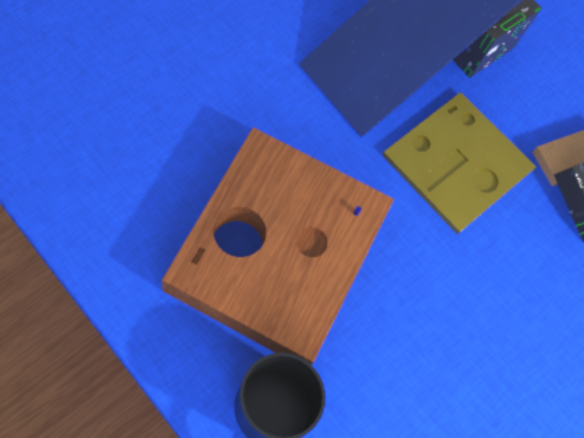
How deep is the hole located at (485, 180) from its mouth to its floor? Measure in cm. 0.4 cm.
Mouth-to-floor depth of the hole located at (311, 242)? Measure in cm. 1.0 cm.
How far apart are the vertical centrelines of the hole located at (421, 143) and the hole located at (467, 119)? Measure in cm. 6.4 cm.
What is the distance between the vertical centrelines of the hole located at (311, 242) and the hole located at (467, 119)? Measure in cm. 24.3 cm.
